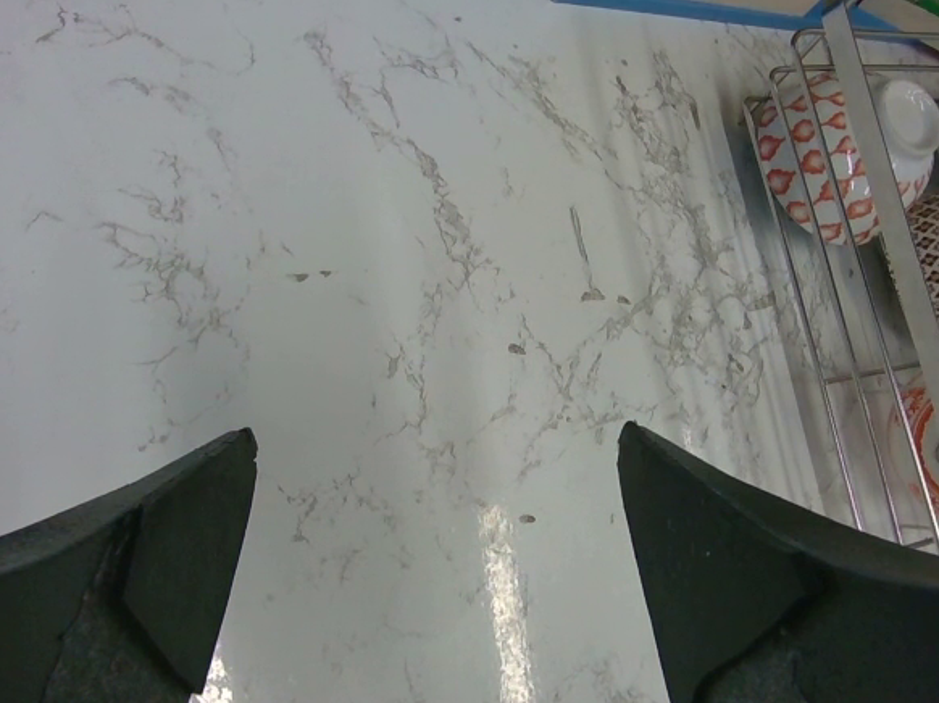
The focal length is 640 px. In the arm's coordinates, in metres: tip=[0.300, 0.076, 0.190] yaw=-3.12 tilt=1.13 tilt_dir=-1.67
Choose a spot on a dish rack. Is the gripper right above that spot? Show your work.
Dish rack: pixel (883, 168)
Where the gripper would land: (353, 480)
Error right in the image: about 0.253 m
Error up in the image: about 0.151 m
Image right, in the arm's axes = (cos(yaw), sin(yaw)) = (cos(-3.12), sin(-3.12)) = (-1.000, -0.022)
Image up, in the arm's axes = (-sin(yaw), cos(yaw)) = (0.022, -1.000)
Move = error right * image right + error up * image up = 0.253 * (-1.000, -0.022) + 0.151 * (0.022, -1.000) = (-0.250, -0.157) m
New position = tip + move = (0.300, 0.076) + (-0.250, -0.157) = (0.050, -0.081) m
Length of the move = sqrt((-0.250)^2 + (-0.157)^2) = 0.295 m
Lined up (within 0.02 m)? 0.295 >= 0.02, so no
